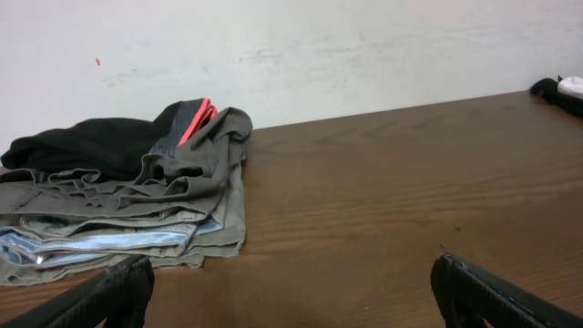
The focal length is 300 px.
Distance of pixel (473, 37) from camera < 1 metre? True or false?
True
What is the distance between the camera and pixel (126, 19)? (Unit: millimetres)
I'd estimate 482 millimetres.
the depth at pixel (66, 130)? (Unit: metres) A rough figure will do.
About 0.38 metres from the camera.
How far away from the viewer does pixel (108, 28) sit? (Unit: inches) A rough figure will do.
It's roughly 19 inches from the lens.
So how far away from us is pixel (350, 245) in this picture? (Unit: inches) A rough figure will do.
13 inches.
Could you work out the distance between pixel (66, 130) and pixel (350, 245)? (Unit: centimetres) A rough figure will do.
About 39 centimetres apart.
